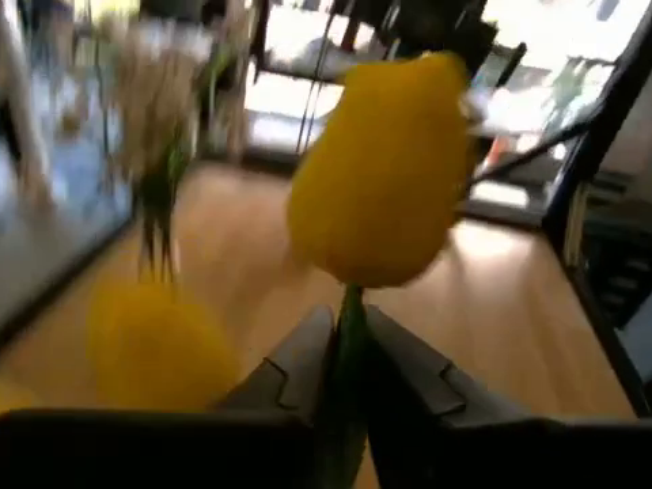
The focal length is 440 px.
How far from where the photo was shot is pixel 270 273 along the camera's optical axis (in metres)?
0.70

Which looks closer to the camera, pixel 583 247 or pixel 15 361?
pixel 15 361

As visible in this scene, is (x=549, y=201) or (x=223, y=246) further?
(x=549, y=201)

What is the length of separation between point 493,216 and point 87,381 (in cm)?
85.6

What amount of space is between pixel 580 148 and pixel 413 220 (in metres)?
0.87

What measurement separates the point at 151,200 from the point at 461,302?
1.659ft

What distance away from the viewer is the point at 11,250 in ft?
6.35

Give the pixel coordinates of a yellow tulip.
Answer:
(381, 171)

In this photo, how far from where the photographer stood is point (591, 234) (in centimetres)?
94.6

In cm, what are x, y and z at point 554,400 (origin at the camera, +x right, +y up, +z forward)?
(28.6, -19.6, 56.8)

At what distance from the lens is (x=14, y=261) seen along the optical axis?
6.149 ft

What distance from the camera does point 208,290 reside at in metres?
0.64

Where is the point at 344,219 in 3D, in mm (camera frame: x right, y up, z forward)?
(3, 5, 84)

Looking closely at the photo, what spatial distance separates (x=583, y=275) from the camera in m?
0.85

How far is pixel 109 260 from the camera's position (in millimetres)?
655

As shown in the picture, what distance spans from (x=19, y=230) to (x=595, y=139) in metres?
2.38

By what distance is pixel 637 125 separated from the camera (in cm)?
320.7

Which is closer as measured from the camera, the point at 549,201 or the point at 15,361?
the point at 15,361
